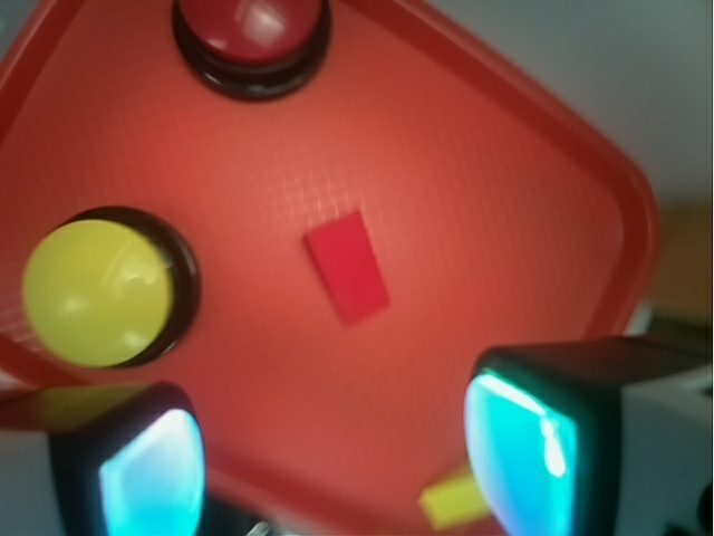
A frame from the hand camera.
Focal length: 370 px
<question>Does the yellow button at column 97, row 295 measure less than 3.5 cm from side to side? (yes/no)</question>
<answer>No.</answer>
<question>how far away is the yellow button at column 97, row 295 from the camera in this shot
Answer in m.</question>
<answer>About 0.167 m.</answer>
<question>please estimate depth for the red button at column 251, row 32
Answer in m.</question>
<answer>About 0.169 m.</answer>
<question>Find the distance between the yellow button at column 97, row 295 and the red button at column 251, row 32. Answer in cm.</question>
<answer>About 14.4 cm.</answer>
